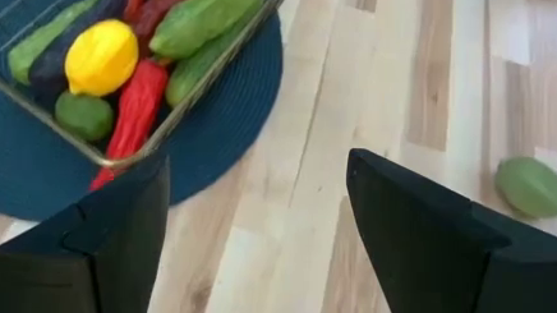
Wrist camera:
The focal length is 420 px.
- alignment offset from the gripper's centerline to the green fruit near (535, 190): 25.9 centimeters right / 13.9 centimeters down
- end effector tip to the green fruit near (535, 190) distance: 36.0 centimeters
